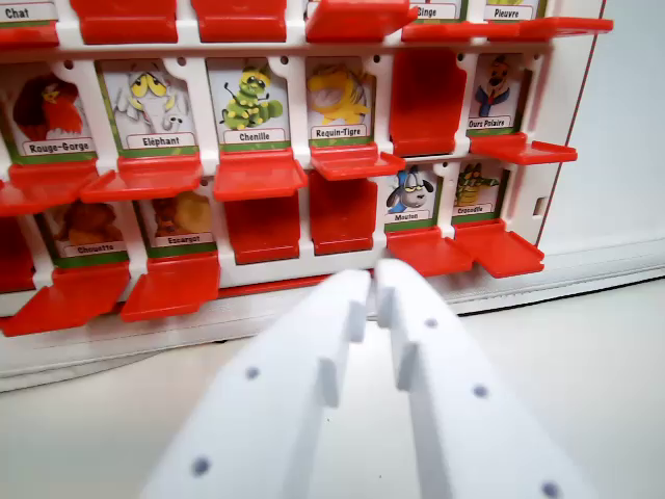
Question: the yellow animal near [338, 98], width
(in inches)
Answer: approx. 0.8 inches

